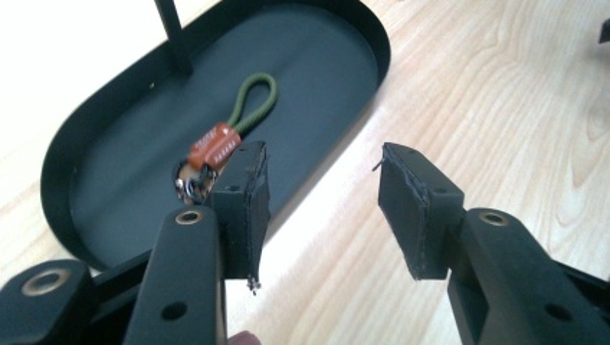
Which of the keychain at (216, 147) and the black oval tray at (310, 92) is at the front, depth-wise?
The keychain

